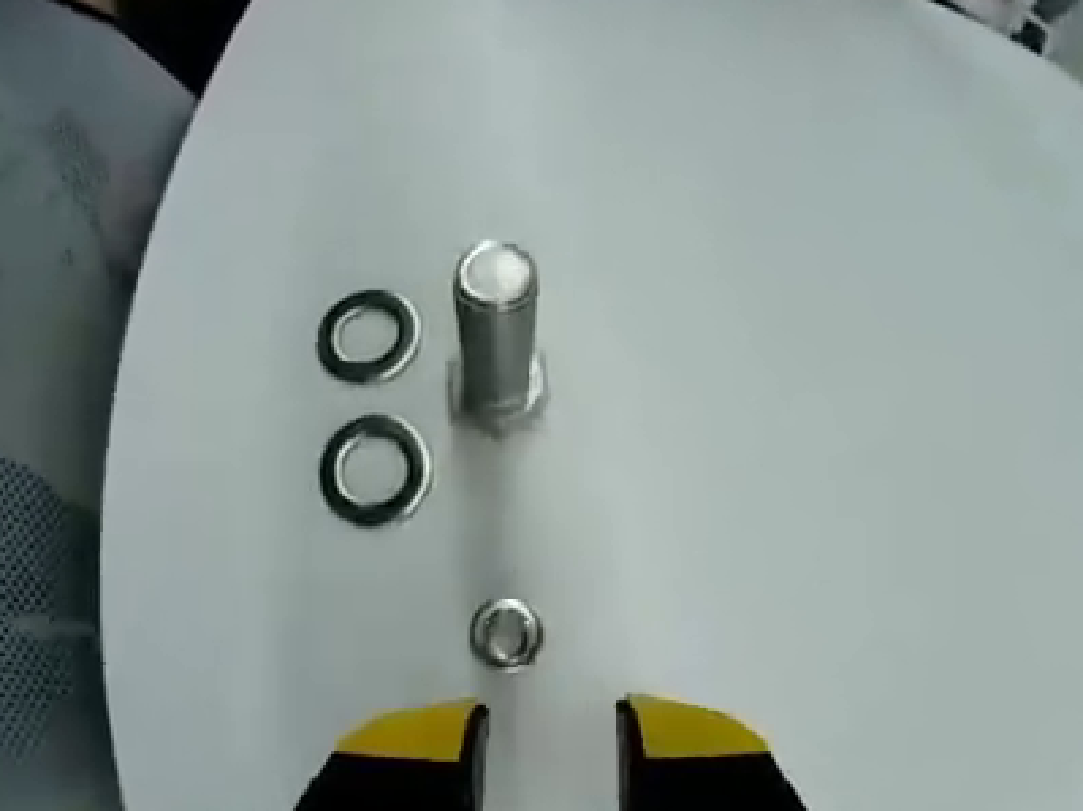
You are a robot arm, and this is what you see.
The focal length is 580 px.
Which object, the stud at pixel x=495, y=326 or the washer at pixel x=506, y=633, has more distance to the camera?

It would be the washer.

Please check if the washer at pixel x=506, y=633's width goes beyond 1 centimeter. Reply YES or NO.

YES

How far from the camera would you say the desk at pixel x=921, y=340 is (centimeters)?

The depth is 20.2 centimeters.

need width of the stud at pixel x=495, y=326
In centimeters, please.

It's about 1.7 centimeters across.

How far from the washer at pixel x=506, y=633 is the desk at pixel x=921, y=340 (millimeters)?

Estimated: 208 millimeters.

